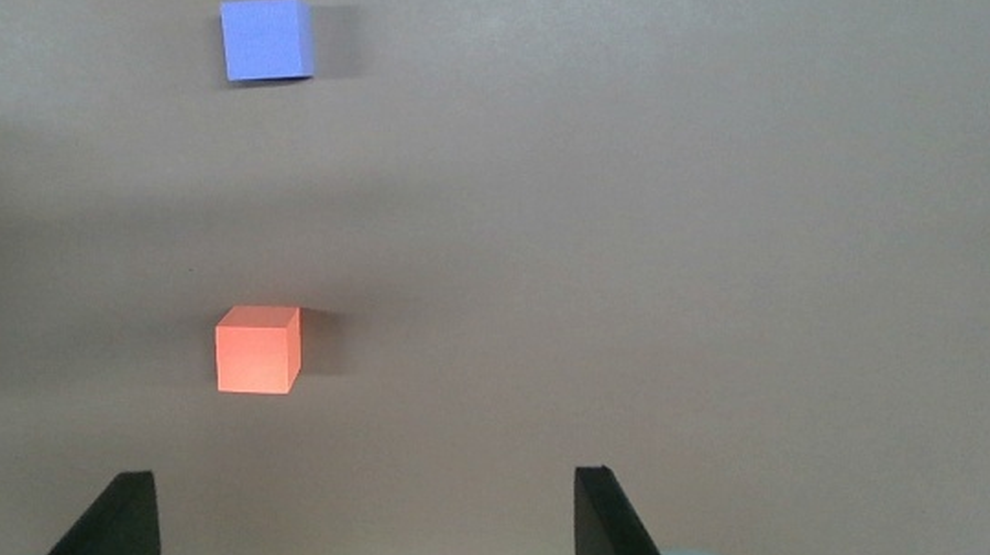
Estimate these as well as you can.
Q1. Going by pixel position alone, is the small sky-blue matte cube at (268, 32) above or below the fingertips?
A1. Above

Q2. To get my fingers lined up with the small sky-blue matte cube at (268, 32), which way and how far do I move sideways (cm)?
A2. Left: 9.8 cm

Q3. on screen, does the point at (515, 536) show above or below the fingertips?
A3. Below

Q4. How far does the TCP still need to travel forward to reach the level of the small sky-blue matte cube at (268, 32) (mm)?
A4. 407 mm

